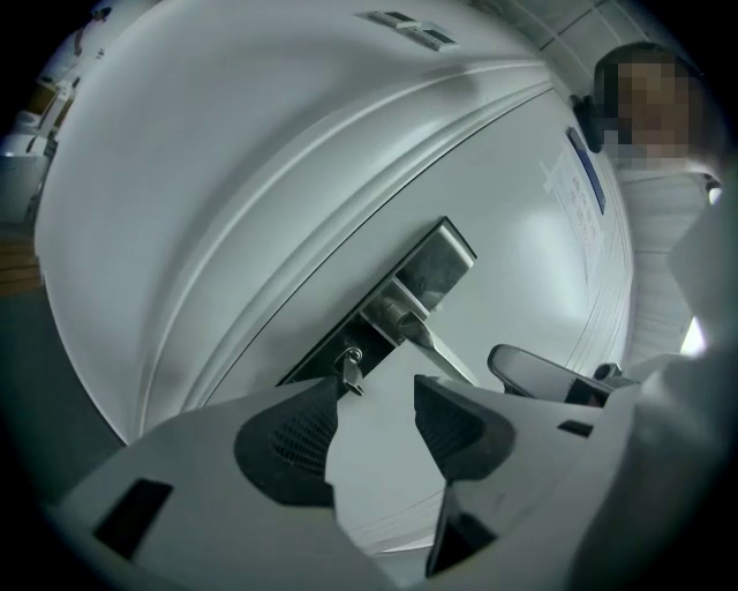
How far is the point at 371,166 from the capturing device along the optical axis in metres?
0.164

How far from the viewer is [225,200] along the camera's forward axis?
0.139 m

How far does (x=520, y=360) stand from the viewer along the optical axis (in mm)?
92

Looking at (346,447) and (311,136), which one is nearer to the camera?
(311,136)

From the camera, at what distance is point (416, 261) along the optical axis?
0.185 meters

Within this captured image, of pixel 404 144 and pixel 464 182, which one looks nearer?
pixel 404 144

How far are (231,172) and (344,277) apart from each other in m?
0.189

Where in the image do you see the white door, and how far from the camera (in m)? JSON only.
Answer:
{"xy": [388, 236], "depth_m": 0.187}

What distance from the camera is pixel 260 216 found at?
5.68 inches

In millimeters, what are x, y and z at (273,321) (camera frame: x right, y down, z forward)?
(-110, 32, 178)

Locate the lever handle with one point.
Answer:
(429, 334)

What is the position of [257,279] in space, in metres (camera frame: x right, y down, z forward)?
(-0.120, -0.013, 0.163)

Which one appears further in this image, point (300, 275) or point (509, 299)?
point (509, 299)

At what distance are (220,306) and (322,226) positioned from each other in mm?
142

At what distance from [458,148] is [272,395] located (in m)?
0.324

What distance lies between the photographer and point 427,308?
194 mm

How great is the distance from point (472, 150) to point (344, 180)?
0.196m

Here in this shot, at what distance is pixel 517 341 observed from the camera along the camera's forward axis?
24.3 centimetres

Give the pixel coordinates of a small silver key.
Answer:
(349, 367)

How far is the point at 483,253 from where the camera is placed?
21.0 cm

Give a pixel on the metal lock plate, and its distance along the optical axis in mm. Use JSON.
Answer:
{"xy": [398, 303], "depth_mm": 184}
